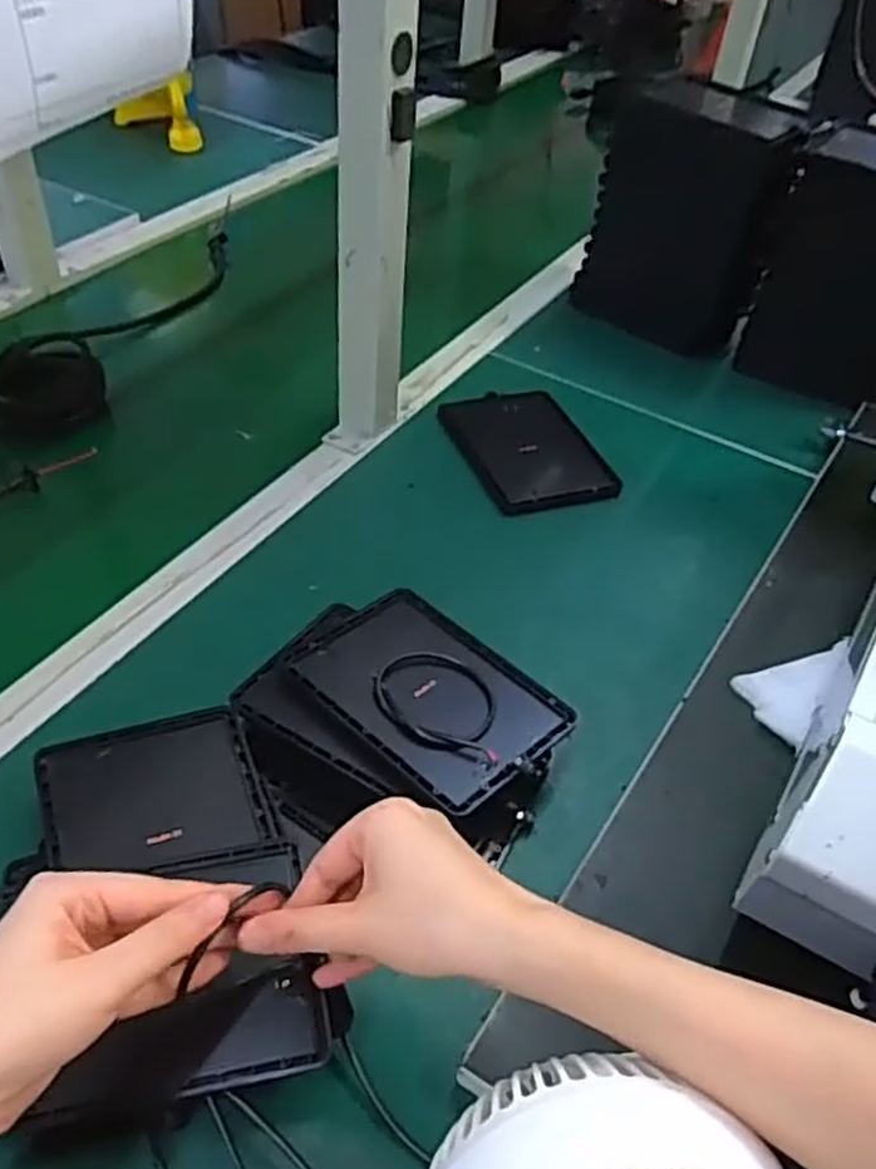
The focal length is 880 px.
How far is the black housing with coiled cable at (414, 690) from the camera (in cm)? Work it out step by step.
Edges: (353, 612), (538, 775)
Real size ≈ 15.6 cm
Size in the image = √((538 - 353)² + (775 - 612)²) = 247 px
Depth = focal length × real size / size in the image = 880 × 15.6 / 247 = 55.6 cm
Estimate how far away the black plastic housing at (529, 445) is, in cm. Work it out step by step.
Edges: (439, 408), (621, 490)
Real size ≈ 18.6 cm
Size in the image = √((621 - 439)² + (490 - 408)²) = 200 px
Depth = focal length × real size / size in the image = 880 × 18.6 / 200 = 81.8 cm
